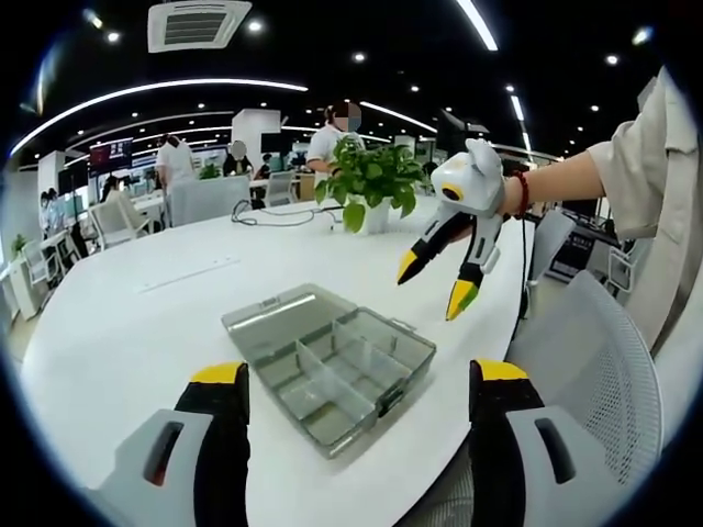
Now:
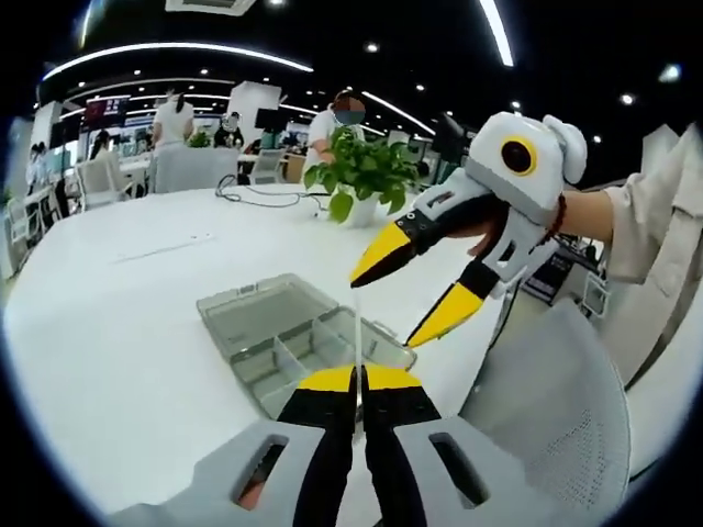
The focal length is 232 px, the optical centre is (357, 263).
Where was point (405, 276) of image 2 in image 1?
[424, 273]
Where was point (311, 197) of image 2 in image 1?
[325, 211]
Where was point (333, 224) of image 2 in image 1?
[349, 234]
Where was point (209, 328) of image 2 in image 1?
[234, 340]
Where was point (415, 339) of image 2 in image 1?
moved
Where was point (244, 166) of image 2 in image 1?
[257, 191]
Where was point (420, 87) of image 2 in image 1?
[414, 88]
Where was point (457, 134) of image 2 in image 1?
[458, 129]
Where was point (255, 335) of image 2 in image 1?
[279, 342]
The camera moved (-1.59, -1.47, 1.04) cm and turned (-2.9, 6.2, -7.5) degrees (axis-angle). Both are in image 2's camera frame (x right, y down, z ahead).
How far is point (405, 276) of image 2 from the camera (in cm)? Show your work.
Match in image 1: (424, 273)
Lens distortion: small
Corrected for the turn = (424, 273) rotated by (2.9, -6.2, 7.5) degrees = (396, 268)
Disparity in x = 396 − 405 = -9 px, too small to triangulate
Depth by eye ≈ 50.1 cm
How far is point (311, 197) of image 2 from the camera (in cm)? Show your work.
Match in image 1: (325, 211)
Lens distortion: small
Corrected for the turn = (325, 211) rotated by (2.9, -6.2, 7.5) degrees = (307, 192)
Disparity in y = 192 − 197 = -5 px, too small to triangulate
Depth by eye ≈ 100.4 cm
